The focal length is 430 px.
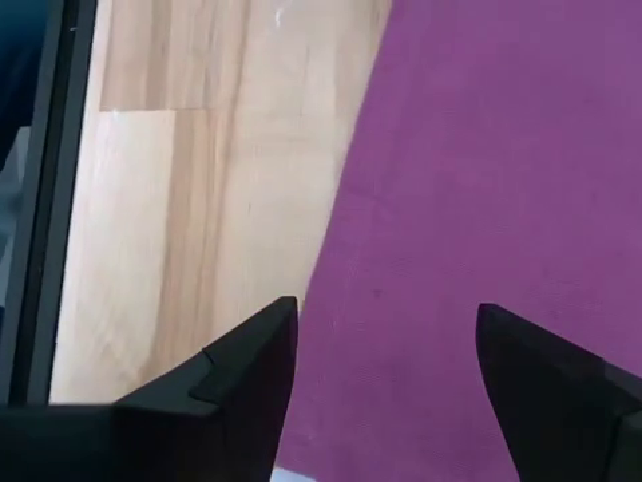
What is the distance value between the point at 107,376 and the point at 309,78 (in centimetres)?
12.7

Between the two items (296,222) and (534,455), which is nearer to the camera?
(534,455)

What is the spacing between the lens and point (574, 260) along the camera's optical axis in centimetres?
13.8

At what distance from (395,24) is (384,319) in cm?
11.0

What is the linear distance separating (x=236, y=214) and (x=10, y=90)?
0.508 metres

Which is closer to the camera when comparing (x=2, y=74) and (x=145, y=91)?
(x=145, y=91)

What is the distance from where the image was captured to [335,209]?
151 millimetres

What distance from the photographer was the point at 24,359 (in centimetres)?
15.6

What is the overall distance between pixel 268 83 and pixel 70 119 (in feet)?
0.256

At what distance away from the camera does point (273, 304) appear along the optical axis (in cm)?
10.1

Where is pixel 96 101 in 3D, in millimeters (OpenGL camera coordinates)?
(-86, 54, -172)

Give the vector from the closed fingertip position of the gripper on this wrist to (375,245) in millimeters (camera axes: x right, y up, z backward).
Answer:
(1, 17, -39)

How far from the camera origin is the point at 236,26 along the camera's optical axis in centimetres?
17.1

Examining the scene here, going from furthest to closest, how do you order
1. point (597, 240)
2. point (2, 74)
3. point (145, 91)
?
point (2, 74)
point (145, 91)
point (597, 240)

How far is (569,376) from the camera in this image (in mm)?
66

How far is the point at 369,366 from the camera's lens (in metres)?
0.140

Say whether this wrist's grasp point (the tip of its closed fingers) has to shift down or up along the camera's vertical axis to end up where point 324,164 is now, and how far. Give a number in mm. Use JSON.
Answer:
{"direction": "up", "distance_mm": 46}

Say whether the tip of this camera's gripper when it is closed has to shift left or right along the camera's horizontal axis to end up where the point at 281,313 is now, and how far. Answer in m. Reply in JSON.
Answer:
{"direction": "left", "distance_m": 0.026}

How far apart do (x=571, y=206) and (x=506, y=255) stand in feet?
0.093

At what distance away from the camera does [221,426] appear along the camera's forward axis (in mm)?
58

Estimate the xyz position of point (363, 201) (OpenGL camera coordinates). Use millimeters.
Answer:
(15, 14, -151)

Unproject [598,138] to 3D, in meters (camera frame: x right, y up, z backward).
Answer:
(0.097, 0.036, -0.145)

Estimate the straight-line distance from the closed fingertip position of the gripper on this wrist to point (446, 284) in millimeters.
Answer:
41

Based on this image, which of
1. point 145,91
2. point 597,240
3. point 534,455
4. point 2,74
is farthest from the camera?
point 2,74

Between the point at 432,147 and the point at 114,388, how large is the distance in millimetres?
136

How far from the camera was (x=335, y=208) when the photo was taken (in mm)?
152

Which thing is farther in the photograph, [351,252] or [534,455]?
[351,252]
